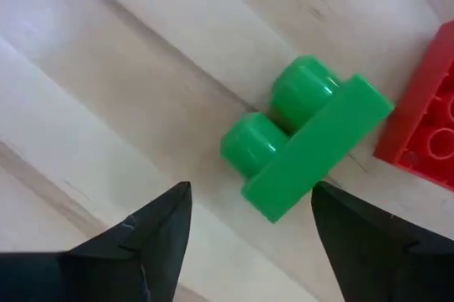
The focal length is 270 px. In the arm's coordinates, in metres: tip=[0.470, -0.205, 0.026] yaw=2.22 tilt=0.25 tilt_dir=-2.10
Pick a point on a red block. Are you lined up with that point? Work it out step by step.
Red block: at (444, 126)
Where the gripper would land: (258, 194)
Gap right in the image ≈ 0.074 m
Gap up in the image ≈ 0.028 m
Image right, in the arm's axes = (cos(yaw), sin(yaw)) = (cos(2.22), sin(2.22)) = (-0.605, 0.797)
Image up, in the arm's axes = (-sin(yaw), cos(yaw)) = (-0.797, -0.605)
Move = gap right × image right + gap up × image up = 0.074 × (-0.605, 0.797) + 0.028 × (-0.797, -0.605) = (-0.067, 0.042) m
Target = tip + move = (0.470, -0.205) + (-0.067, 0.042) = (0.403, -0.163) m
Distance to move = √((-0.067)² + 0.042²) = 0.079 m
Lined up (within 0.02 m)? 0.079 ≥ 0.02, so no
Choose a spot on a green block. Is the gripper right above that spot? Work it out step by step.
Green block: at (306, 137)
Where the gripper would land: (258, 194)
Gap right in the image ≈ 0.018 m
Gap up in the image ≈ 0.023 m
Image right, in the arm's axes = (cos(yaw), sin(yaw)) = (cos(2.22), sin(2.22)) = (-0.605, 0.797)
Image up, in the arm's axes = (-sin(yaw), cos(yaw)) = (-0.797, -0.605)
Move = gap right × image right + gap up × image up = 0.018 × (-0.605, 0.797) + 0.023 × (-0.797, -0.605) = (-0.029, 0.000) m
Target = tip + move = (0.470, -0.205) + (-0.029, 0.000) = (0.441, -0.205) m
Distance to move = √((-0.029)² + 0.000²) = 0.029 m
Lined up (within 0.02 m)? 0.029 ≥ 0.02, so no
